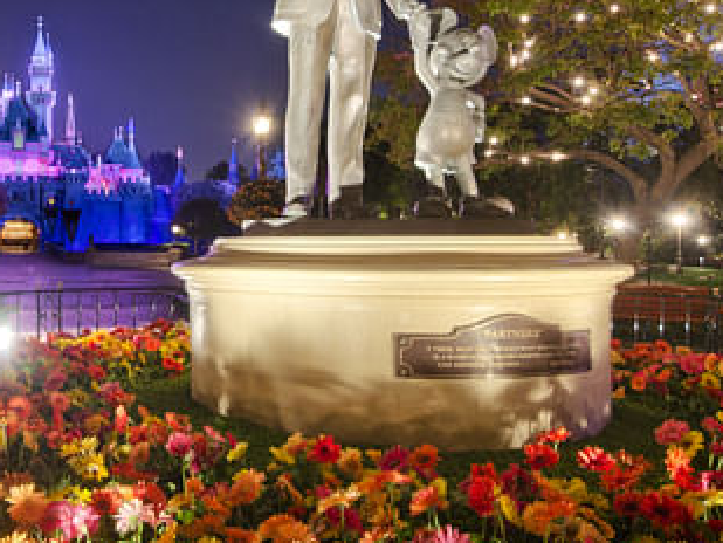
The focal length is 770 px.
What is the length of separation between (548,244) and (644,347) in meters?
3.59

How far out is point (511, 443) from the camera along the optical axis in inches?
214

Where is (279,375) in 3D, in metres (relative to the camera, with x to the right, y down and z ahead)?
(-0.60, 0.74, 5.52)

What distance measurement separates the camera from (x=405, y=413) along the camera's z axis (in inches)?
208

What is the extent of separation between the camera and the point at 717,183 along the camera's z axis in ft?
111

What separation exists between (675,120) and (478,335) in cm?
1524

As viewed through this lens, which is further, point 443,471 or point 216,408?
point 216,408

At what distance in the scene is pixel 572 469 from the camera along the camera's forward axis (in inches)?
195

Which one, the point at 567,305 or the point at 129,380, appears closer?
the point at 567,305

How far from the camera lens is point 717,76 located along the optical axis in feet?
59.1

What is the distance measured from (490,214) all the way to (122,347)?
4.01 meters

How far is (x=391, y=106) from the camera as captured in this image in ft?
65.8

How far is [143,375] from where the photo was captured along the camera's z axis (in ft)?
24.8

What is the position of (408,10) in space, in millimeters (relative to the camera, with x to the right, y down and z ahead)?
(363, -2168, 6460)

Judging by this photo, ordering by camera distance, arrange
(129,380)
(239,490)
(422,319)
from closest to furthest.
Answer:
1. (239,490)
2. (422,319)
3. (129,380)

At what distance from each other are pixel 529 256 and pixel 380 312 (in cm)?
117

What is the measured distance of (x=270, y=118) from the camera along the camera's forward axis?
20.3 metres

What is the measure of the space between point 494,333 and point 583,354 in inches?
30.5

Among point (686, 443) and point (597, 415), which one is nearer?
point (686, 443)

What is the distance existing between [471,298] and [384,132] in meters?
15.9

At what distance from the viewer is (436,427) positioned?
528 cm

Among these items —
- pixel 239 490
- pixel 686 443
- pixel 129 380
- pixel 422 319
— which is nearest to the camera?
pixel 239 490

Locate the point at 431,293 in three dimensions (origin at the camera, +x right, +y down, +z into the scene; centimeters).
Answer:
(43, 14, 529)
